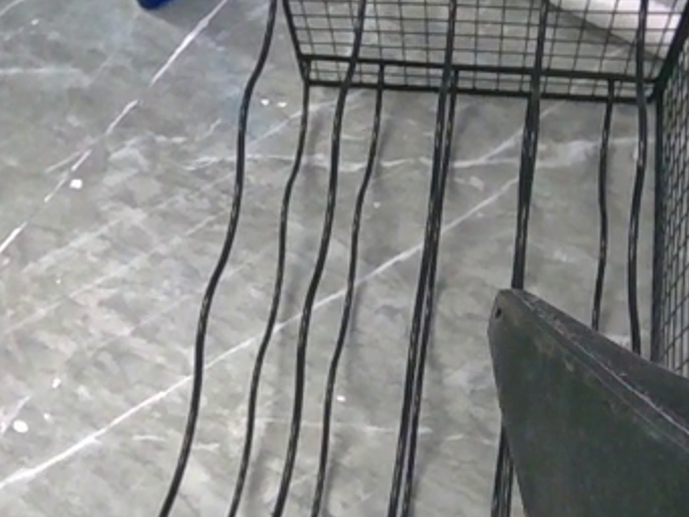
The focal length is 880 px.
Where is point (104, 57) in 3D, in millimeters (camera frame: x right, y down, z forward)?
(-153, -127, 537)

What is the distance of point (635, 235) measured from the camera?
457mm

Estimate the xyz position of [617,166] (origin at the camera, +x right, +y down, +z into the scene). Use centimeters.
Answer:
(14.2, -4.9, 47.3)

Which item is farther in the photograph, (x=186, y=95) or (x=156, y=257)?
(x=186, y=95)

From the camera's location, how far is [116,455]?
17.77 inches

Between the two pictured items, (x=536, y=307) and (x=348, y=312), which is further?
(x=348, y=312)

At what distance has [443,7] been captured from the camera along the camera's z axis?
521 millimetres

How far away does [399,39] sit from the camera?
1.698ft

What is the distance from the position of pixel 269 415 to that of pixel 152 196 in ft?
0.475

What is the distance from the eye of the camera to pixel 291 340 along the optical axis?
0.462m

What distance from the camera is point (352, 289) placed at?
1.522 ft

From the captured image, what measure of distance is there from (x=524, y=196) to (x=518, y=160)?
0.023 metres

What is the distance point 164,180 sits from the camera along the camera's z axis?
50.3 centimetres

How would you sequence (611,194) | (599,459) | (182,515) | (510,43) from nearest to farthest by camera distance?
1. (599,459)
2. (182,515)
3. (611,194)
4. (510,43)

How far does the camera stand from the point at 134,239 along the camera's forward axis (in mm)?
492

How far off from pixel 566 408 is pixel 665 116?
404mm

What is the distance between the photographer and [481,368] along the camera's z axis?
446 mm

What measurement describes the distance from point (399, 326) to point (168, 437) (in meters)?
0.131

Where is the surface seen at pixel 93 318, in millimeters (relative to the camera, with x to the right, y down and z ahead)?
(-139, 33, 478)

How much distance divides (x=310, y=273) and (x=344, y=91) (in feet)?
0.323

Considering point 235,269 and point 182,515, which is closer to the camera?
point 182,515

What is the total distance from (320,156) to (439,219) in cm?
7.7

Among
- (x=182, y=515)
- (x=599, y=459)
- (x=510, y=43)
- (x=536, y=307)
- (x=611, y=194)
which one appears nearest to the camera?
(x=599, y=459)
